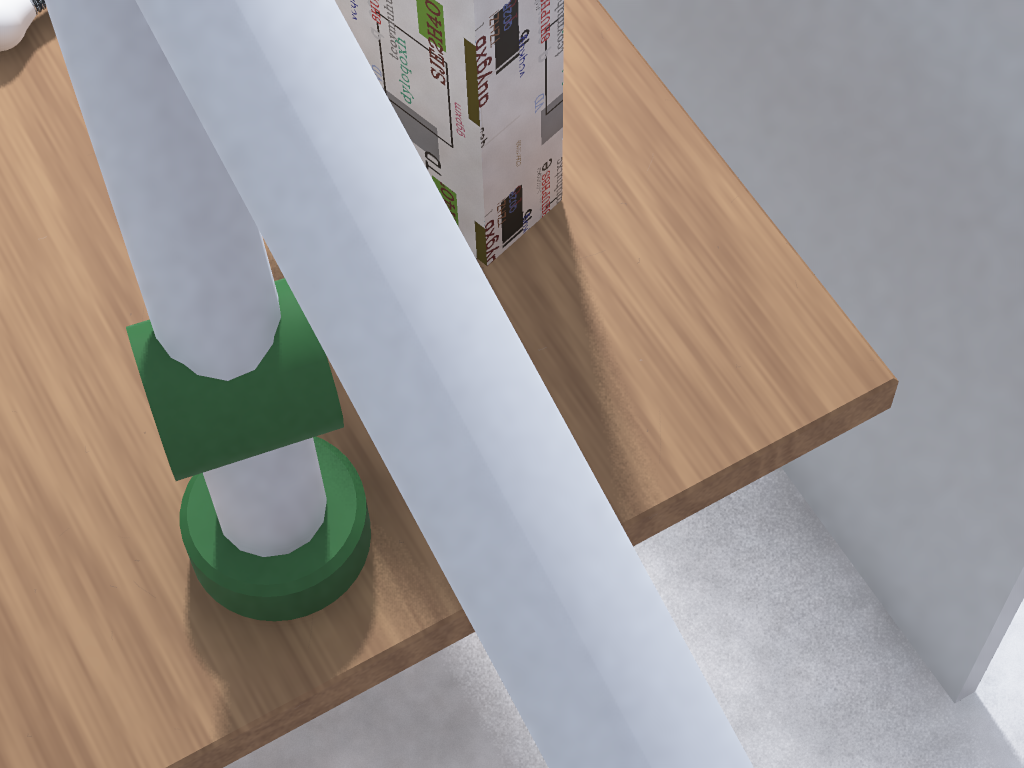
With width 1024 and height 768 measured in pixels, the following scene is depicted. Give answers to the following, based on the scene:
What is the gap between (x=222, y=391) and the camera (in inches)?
28.92

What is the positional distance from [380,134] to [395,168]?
0.01 meters

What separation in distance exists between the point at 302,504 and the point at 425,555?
85 mm

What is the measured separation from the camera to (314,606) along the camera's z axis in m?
0.87

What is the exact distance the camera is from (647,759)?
498 mm

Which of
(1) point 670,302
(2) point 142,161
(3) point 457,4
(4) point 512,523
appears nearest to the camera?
(4) point 512,523

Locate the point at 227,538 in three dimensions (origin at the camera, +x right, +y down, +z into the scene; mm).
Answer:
(-126, 69, 859)

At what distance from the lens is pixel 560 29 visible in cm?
87.4

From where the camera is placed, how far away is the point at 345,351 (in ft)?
1.69

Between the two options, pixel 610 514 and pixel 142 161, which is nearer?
pixel 610 514

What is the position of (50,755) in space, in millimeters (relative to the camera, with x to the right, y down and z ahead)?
(-202, 163, 847)

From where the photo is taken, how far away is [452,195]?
0.94 m

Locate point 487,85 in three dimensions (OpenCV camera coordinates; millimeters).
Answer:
(-11, -132, 854)

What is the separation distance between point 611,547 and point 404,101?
44.4cm

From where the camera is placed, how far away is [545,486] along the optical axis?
506 mm

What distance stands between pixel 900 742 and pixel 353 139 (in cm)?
110.6

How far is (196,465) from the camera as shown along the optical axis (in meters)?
0.75

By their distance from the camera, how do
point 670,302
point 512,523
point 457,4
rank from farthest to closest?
point 670,302 > point 457,4 > point 512,523

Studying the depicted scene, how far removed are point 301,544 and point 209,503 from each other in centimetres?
4.8

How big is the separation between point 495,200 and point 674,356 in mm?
116

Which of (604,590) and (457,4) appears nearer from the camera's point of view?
(604,590)

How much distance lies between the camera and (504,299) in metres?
0.96
